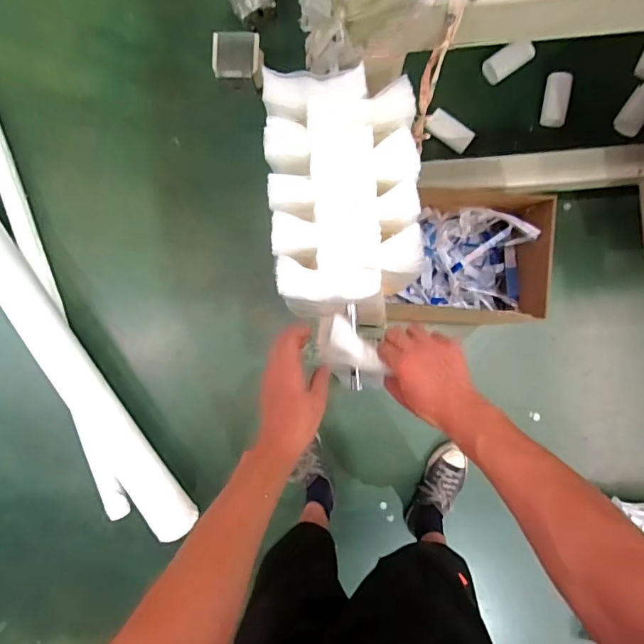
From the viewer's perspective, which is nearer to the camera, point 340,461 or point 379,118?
point 379,118

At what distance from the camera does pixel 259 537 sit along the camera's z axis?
0.432 metres

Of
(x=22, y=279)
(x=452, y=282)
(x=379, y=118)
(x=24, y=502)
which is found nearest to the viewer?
(x=379, y=118)

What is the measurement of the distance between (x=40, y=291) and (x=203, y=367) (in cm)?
49.0

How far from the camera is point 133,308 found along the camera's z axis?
1343 millimetres

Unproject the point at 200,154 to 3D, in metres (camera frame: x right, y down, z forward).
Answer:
(-0.362, -0.497, 1.382)

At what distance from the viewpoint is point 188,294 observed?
1382 millimetres

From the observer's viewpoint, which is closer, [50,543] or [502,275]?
[502,275]

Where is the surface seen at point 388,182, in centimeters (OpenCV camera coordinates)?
(7.7, -16.1, 53.8)

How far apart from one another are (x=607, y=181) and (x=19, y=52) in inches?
65.77

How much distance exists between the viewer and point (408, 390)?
518 millimetres

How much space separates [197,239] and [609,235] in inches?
49.70

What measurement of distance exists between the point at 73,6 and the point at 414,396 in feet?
4.947

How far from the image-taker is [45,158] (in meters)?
1.341

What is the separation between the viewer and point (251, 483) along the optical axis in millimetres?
461

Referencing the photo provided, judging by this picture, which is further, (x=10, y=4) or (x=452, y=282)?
(x=10, y=4)

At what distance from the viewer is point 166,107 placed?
4.433 feet

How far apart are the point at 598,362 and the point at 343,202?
1.248 m

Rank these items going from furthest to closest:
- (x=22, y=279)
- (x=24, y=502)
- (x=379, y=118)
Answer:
(x=24, y=502)
(x=22, y=279)
(x=379, y=118)

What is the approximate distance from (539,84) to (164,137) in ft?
3.581

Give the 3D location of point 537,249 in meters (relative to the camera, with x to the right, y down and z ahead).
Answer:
(0.466, -0.157, 1.007)

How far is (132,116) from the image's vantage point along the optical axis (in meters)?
1.337

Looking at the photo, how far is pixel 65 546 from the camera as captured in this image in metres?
1.411
